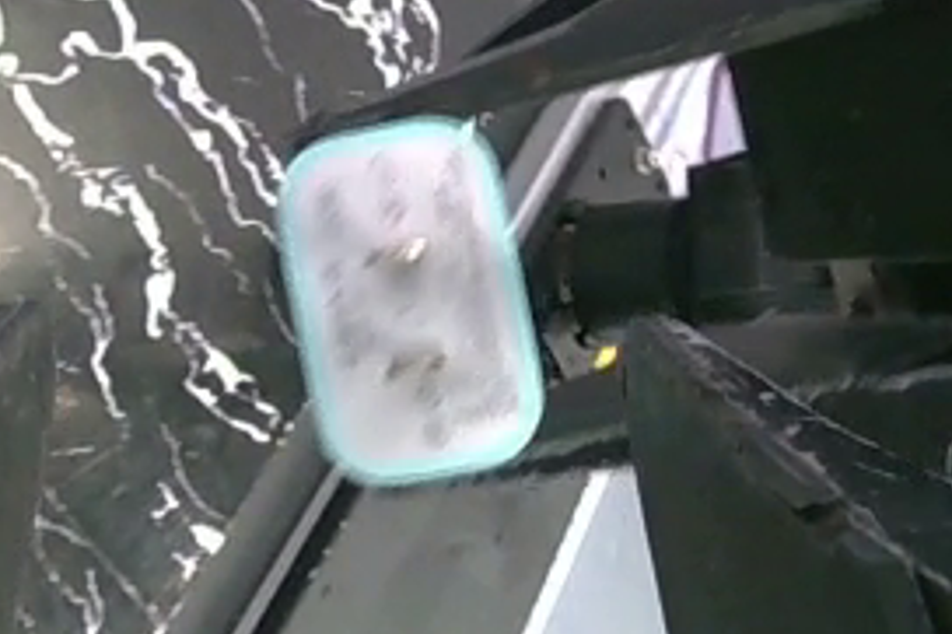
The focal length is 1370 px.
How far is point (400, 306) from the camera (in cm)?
16.3
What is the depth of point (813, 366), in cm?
17.9
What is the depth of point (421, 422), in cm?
16.3
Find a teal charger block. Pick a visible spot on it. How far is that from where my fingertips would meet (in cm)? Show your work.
Where the fingertips would meet: at (337, 341), depth ≈ 14.9 cm
Teal charger block: at (400, 253), depth ≈ 16.3 cm
Forward = object depth − fingertip depth = 16.3 − 14.9 = 1.4 cm
Right of the fingertips ≈ 0.7 cm
Down from the fingertips ≈ -0.9 cm
Straight-line distance = √(forward² + right² + down²) = √(1.4² + 0.7² + (-0.9)²) = 1.8 cm
